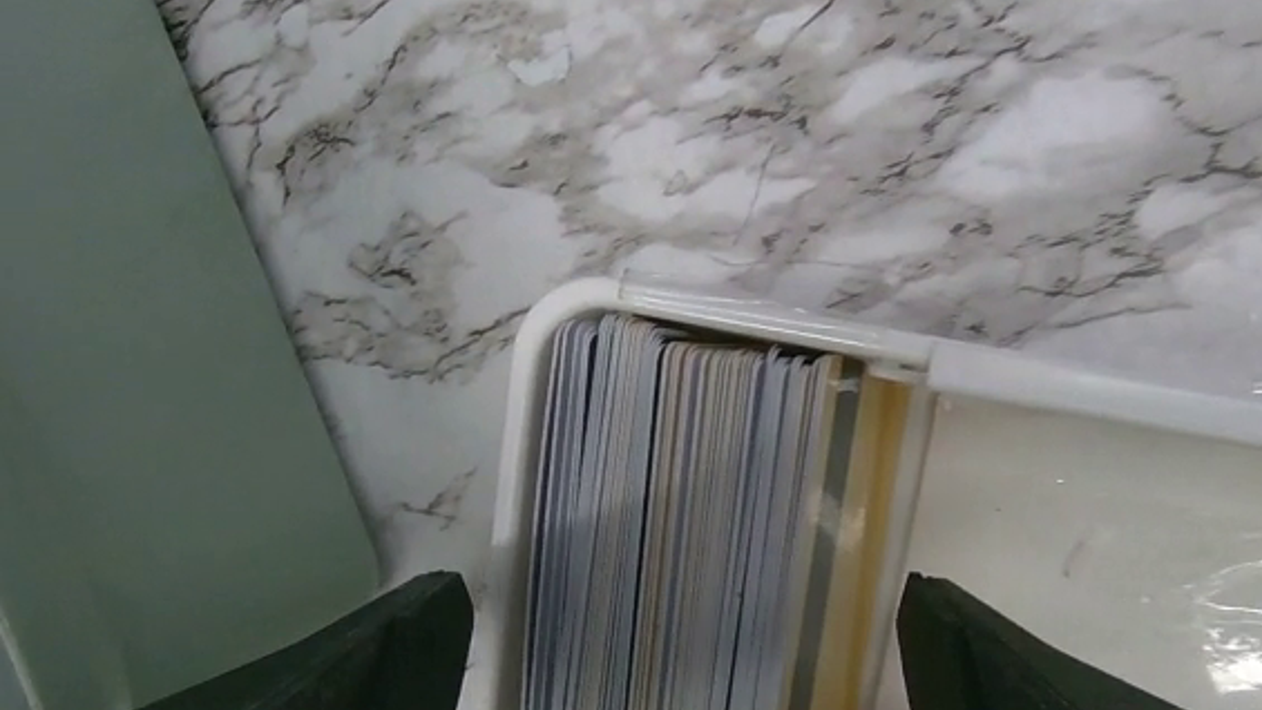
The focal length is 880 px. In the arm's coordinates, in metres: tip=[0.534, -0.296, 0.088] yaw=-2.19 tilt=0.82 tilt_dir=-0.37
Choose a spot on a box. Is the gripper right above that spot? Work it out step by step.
Box: pixel (132, 385)
Going straight down, the gripper lands at: (682, 597)
Error right in the picture ≈ -0.111 m
Error up in the picture ≈ 0.037 m
Picture right, in the arm's axes = (cos(yaw), sin(yaw)) = (cos(-2.19), sin(-2.19)) = (-0.580, -0.814)
Picture up, in the arm's axes = (-sin(yaw), cos(yaw)) = (0.814, -0.580)
Move = error right × picture right + error up × picture up = -0.111 × (-0.580, -0.814) + 0.037 × (0.814, -0.580) = (0.094, 0.069) m
Goal = tip + move = (0.534, -0.296) + (0.094, 0.069) = (0.628, -0.227) m
Distance to move = √(0.094² + 0.069²) = 0.117 m
Lined up (within 0.02 m)? 0.117 ≥ 0.02, so no
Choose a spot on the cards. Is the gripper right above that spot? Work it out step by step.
Cards: pixel (671, 577)
Going straight down, the gripper lands at: (682, 597)
Error right in the picture ≈ -0.002 m
Error up in the picture ≈ 0.003 m
Picture right, in the arm's axes = (cos(yaw), sin(yaw)) = (cos(-2.19), sin(-2.19)) = (-0.580, -0.814)
Picture up, in the arm's axes = (-sin(yaw), cos(yaw)) = (0.814, -0.580)
Move = error right × picture right + error up × picture up = -0.002 × (-0.580, -0.814) + 0.003 × (0.814, -0.580) = (0.004, 0.000) m
Goal = tip + move = (0.534, -0.296) + (0.004, 0.000) = (0.538, -0.296) m
Distance to move = √(0.004² + 0.000²) = 0.004 m
Lined up (within 0.02 m)? 0.004 < 0.02, so yes
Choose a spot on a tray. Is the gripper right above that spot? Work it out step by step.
Tray: pixel (1162, 398)
Going straight down, the gripper lands at: (682, 597)
Error right in the picture ≈ 0.072 m
Error up in the picture ≈ 0.033 m
Picture right, in the arm's axes = (cos(yaw), sin(yaw)) = (cos(-2.19), sin(-2.19)) = (-0.580, -0.814)
Picture up, in the arm's axes = (-sin(yaw), cos(yaw)) = (0.814, -0.580)
Move = error right × picture right + error up × picture up = 0.072 × (-0.580, -0.814) + 0.033 × (0.814, -0.580) = (-0.015, -0.078) m
Goal = tip + move = (0.534, -0.296) + (-0.015, -0.078) = (0.519, -0.374) m
Distance to move = √((-0.015)² + (-0.078)²) = 0.079 m
Lined up (within 0.02 m)? 0.079 ≥ 0.02, so no
